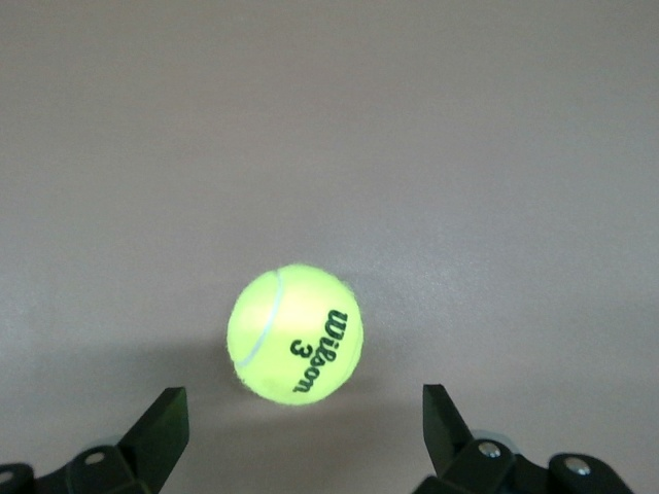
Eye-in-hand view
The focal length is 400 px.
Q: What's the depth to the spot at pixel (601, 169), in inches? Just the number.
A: 9.9
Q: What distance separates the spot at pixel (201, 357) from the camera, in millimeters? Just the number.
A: 229
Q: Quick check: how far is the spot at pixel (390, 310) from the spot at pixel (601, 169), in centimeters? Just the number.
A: 16.4
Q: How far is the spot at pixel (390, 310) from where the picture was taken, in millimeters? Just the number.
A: 235
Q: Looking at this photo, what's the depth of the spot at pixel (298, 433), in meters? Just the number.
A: 0.222
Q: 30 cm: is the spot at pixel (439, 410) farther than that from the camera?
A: no
